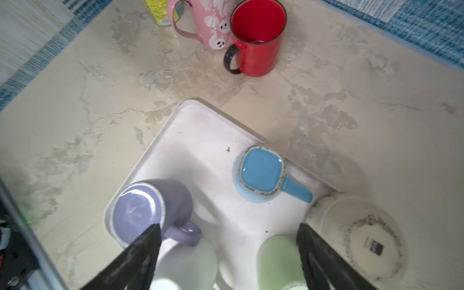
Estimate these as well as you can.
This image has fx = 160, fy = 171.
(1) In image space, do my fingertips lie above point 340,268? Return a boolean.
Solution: true
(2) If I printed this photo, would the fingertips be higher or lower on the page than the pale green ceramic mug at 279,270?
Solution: higher
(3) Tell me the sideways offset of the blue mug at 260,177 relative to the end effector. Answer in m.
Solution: 0.04 metres right
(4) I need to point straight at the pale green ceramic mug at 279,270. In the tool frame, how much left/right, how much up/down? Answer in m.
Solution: 0.06 metres right, 0.11 metres down
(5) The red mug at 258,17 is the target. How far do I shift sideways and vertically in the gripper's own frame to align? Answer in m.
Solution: 0.06 metres right, 0.14 metres up
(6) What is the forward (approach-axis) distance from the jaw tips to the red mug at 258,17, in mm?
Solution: about 291 millimetres
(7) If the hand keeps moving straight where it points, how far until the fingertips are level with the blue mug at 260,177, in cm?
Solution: about 8 centimetres
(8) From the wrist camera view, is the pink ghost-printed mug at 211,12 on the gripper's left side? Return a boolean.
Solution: true
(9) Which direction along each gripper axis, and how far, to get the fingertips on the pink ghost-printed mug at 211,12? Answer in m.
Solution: 0.03 metres left, 0.15 metres up, 0.27 metres forward
